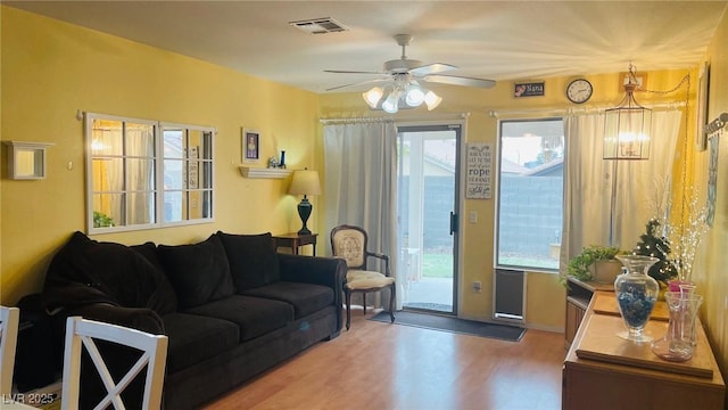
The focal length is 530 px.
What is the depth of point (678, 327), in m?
2.328
